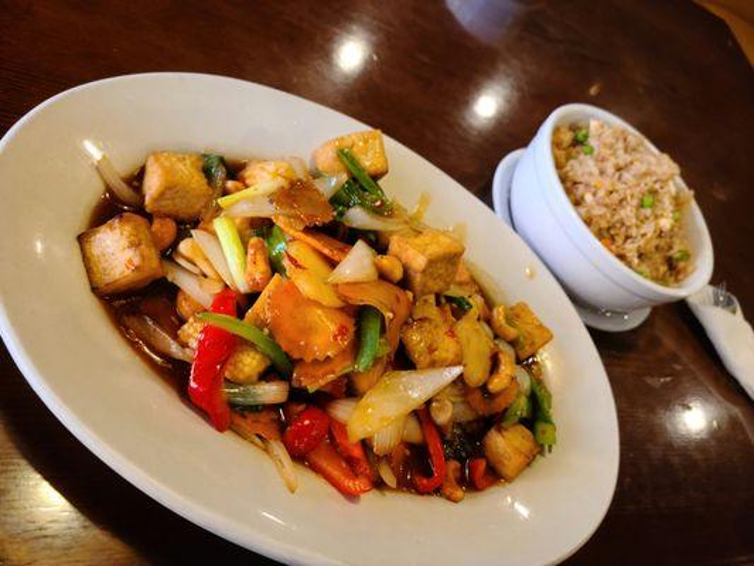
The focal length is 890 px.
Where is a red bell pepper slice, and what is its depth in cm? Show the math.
Position in the image: (212, 364)
Edge pixels: (215, 428), (221, 292)
Size in pixels = √((221 − 215)² + (428 − 292)²) = 136 px
Real size ≈ 5.4 cm
Depth = focal length × real size ÷ size in pixels = 890 × 5.4 ÷ 136 = 35.3 cm
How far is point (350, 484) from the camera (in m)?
0.36
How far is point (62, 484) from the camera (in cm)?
32.4
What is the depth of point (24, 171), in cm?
34.9
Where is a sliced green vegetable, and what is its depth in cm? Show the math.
Position in the image: (252, 338)
Edge pixels: (200, 313), (292, 365)
Size in pixels = √((292 − 200)² + (365 − 313)²) = 106 px
Real size ≈ 4.3 cm
Depth = focal length × real size ÷ size in pixels = 890 × 4.3 ÷ 106 = 36.1 cm
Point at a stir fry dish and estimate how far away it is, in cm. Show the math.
Position in the image: (320, 317)
Edge pixels: (99, 169), (549, 449)
Size in pixels = √((549 − 99)² + (449 − 169)²) = 530 px
Real size ≈ 23.1 cm
Depth = focal length × real size ÷ size in pixels = 890 × 23.1 ÷ 530 = 38.8 cm
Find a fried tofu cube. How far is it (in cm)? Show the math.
Position in the image: (120, 255)
Edge pixels: (92, 289), (147, 222)
Size in pixels = √((147 − 92)² + (289 − 222)²) = 87 px
Real size ≈ 3.5 cm
Depth = focal length × real size ÷ size in pixels = 890 × 3.5 ÷ 87 = 35.8 cm
